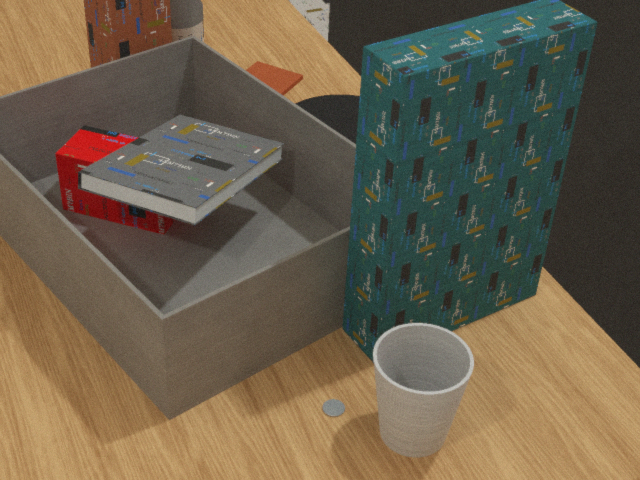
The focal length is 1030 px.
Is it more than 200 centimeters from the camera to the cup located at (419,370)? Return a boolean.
false

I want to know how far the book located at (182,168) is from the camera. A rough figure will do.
about 101 centimeters

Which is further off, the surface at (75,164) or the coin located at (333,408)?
the surface at (75,164)

